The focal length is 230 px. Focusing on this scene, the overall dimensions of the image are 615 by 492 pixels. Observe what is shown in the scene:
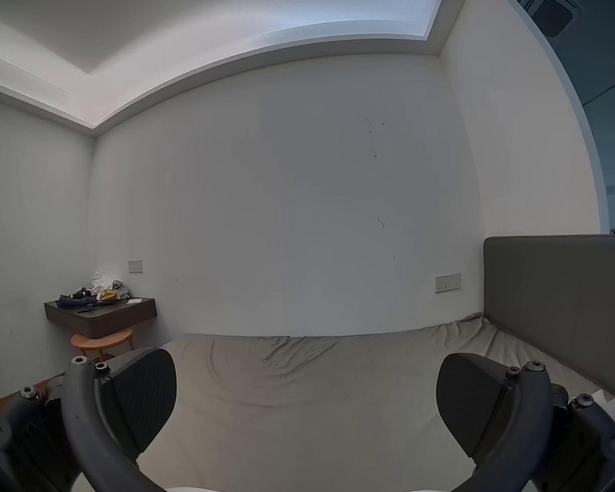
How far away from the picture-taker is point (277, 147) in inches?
52.44

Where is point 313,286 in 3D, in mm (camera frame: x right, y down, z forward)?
(36, 234, 1321)

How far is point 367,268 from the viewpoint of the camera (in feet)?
4.191

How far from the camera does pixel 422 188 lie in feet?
3.997

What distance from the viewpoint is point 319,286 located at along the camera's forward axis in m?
1.317

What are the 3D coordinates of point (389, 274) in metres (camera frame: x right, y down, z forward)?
(0.468, 0.163, 1.260)

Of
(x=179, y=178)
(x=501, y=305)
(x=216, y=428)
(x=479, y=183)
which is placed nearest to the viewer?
(x=216, y=428)

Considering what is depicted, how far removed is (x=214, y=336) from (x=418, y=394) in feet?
4.048

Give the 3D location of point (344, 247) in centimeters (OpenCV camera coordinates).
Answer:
(20.7, 0.9, 129.3)

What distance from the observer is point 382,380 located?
0.795 m

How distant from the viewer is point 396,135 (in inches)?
48.35

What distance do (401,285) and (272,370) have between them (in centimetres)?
83.4

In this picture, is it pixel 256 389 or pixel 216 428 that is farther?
pixel 256 389

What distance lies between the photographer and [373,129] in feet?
4.091

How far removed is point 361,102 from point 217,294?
1528mm

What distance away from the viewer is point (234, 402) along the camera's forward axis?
2.363 ft

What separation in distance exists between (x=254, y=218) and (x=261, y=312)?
0.577 metres

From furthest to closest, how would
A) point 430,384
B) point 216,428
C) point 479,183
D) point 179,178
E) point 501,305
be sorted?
point 179,178 > point 479,183 > point 501,305 > point 430,384 > point 216,428

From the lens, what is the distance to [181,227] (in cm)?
142.9

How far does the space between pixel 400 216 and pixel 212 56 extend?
70.20 inches

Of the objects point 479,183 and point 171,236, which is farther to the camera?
point 171,236

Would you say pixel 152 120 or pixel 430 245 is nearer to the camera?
pixel 430 245

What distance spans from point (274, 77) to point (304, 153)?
656 mm
